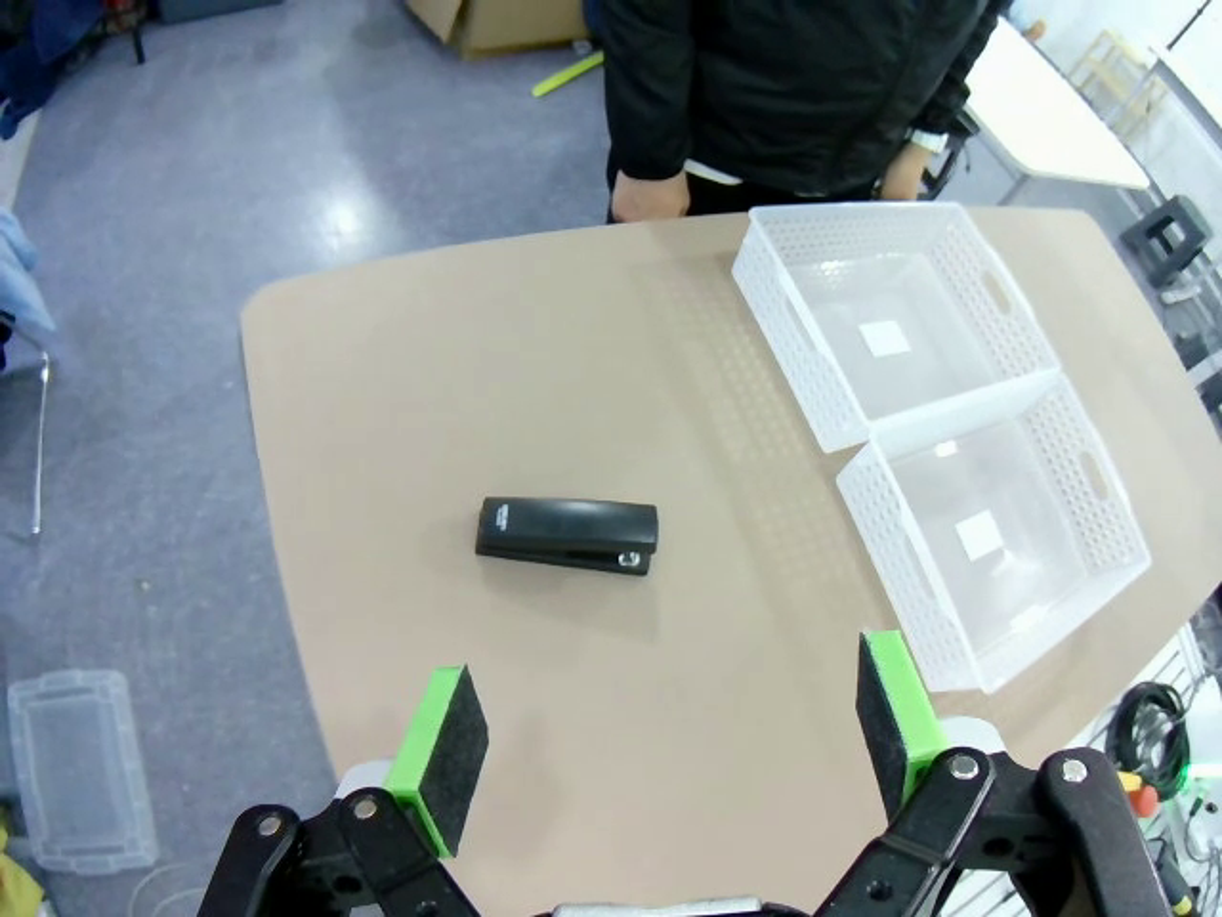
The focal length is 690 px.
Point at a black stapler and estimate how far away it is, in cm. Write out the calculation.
Location: (566, 535)
Edge pixels: (479, 524), (657, 541)
Size in the image = √((657 − 479)² + (541 − 524)²) = 179 px
Real size ≈ 11.3 cm
Depth = focal length × real size ÷ size in the image = 690 × 11.3 ÷ 179 = 43.6 cm
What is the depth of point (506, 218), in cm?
174.9
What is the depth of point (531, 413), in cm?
51.0
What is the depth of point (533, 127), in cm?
191.6
